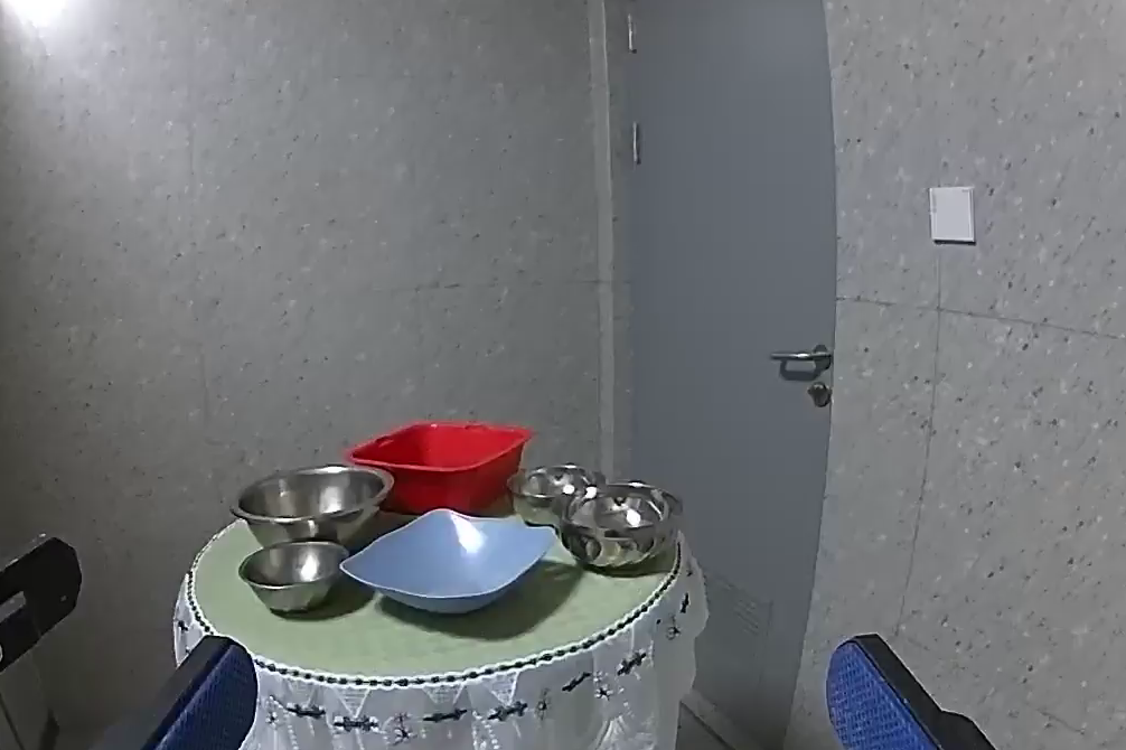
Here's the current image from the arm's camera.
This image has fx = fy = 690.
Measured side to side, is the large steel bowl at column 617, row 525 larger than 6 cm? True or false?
True
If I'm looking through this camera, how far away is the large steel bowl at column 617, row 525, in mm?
Approx. 730 mm
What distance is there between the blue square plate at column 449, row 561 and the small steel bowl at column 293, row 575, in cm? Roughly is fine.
Approx. 16 cm
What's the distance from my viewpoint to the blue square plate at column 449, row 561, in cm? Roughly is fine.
Approx. 68 cm
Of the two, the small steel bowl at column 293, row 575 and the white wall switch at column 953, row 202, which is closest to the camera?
The small steel bowl
